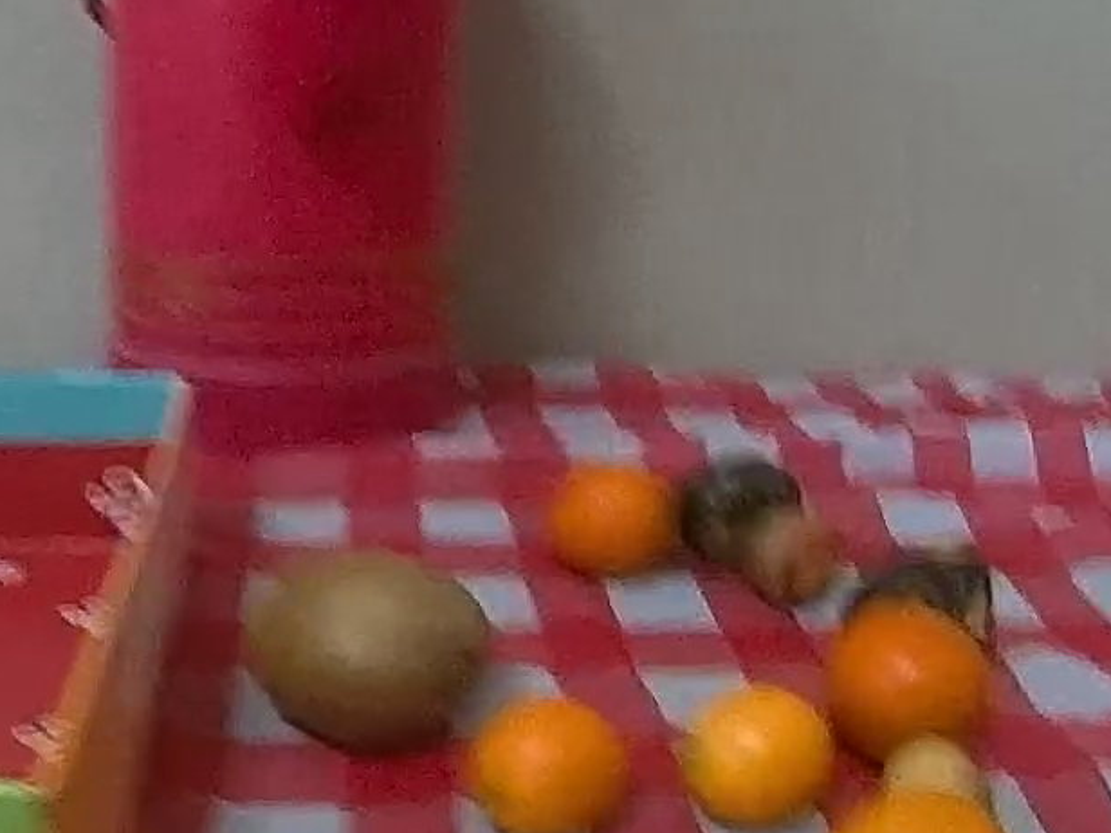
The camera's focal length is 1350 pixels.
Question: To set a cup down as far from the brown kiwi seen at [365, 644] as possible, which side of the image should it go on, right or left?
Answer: right

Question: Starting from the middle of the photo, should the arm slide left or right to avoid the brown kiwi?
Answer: right

